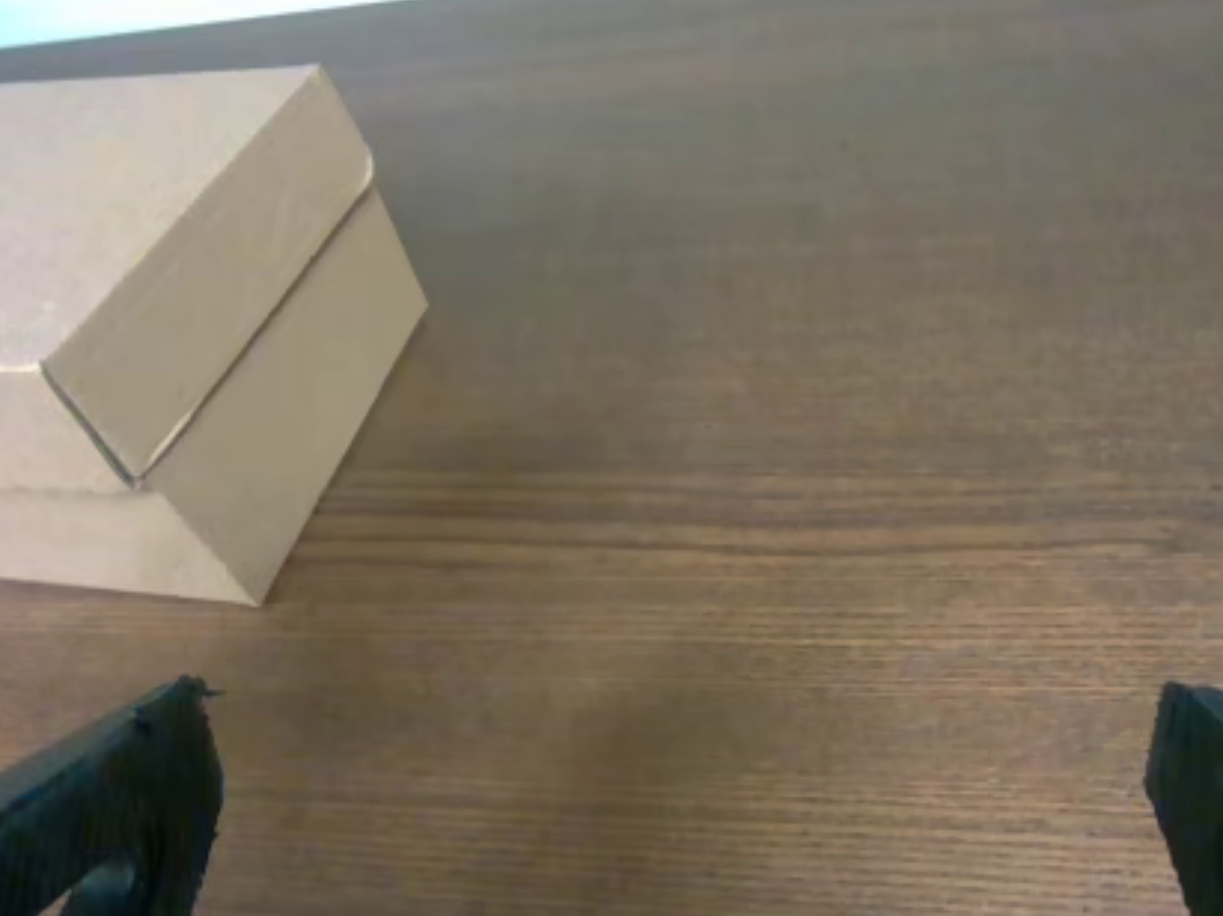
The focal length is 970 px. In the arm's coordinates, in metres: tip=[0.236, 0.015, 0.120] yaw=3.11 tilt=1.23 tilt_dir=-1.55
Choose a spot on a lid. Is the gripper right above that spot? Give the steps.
Lid: pixel (37, 239)
Going straight down, the gripper lands: below the picture
Offset right in the picture ≈ -0.177 m
Offset up in the picture ≈ 0.155 m
Picture right, in the arm's axes = (cos(yaw), sin(yaw)) = (cos(3.11), sin(3.11)) = (-1.000, 0.032)
Picture up, in the arm's axes = (-sin(yaw), cos(yaw)) = (-0.032, -1.000)
Move = offset right · picture right + offset up · picture up = -0.177 · (-1.000, 0.032) + 0.155 · (-0.032, -1.000) = (0.172, -0.161) m
New position = tip + move = (0.236, 0.015) + (0.172, -0.161) = (0.408, -0.146) m
Distance to move = √(0.172² + (-0.161)²) = 0.236 m
Lined up (within 0.02 m)? 0.236 ≥ 0.02, so no
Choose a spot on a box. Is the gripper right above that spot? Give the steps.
Box: pixel (90, 298)
Going straight down, the gripper lands: below the picture
Offset right in the picture ≈ -0.147 m
Offset up in the picture ≈ 0.127 m
Picture right, in the arm's axes = (cos(yaw), sin(yaw)) = (cos(3.11), sin(3.11)) = (-1.000, 0.032)
Picture up, in the arm's axes = (-sin(yaw), cos(yaw)) = (-0.032, -1.000)
Move = offset right · picture right + offset up · picture up = -0.147 · (-1.000, 0.032) + 0.127 · (-0.032, -1.000) = (0.143, -0.132) m
New position = tip + move = (0.236, 0.015) + (0.143, -0.132) = (0.379, -0.117) m
Distance to move = √(0.143² + (-0.132)²) = 0.195 m
Lined up (within 0.02 m)? 0.195 ≥ 0.02, so no
